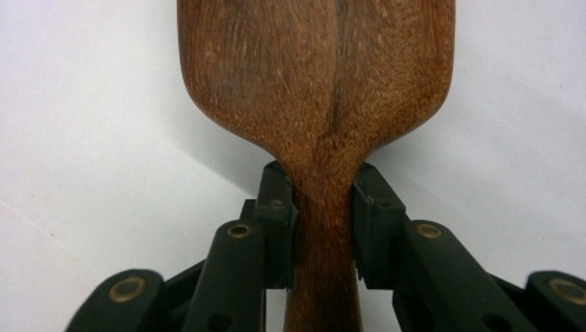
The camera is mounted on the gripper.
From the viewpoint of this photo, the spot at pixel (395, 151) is 12 centimetres away.
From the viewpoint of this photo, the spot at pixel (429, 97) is 7 centimetres away.
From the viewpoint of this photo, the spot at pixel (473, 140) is 12 centimetres away.
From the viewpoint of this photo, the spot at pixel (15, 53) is 12 centimetres away.
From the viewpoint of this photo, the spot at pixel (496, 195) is 12 centimetres away.
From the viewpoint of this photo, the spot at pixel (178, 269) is 11 centimetres away.
